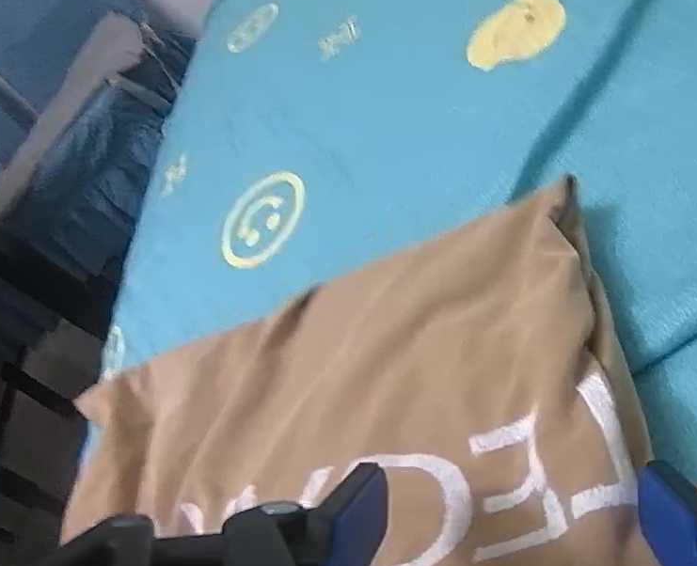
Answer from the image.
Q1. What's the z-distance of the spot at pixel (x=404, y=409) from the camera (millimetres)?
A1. 222 mm.

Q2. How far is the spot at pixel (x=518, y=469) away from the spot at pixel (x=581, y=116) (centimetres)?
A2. 20.3 cm.

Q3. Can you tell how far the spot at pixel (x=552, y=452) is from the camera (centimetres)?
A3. 17.8 cm.

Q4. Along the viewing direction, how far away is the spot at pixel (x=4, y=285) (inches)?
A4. 50.5 in.

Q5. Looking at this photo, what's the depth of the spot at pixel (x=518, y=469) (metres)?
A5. 0.180 m.

